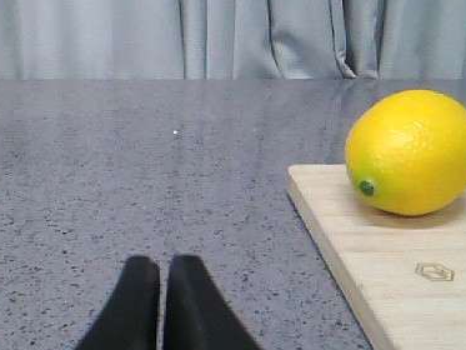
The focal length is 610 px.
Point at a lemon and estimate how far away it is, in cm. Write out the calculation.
Position in the image: (414, 154)
Edges: (414, 90), (414, 215)
Size in the image = 215 - 90 = 125 px
Physical size ≈ 7.1 cm
Depth = focal length · physical size / size in the image = 610 · 7.1 / 125 = 34.6 cm
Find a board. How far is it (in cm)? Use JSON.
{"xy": [464, 325], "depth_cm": 25.7}
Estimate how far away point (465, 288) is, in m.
0.283
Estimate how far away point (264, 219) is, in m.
0.388
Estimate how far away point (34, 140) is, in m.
0.529
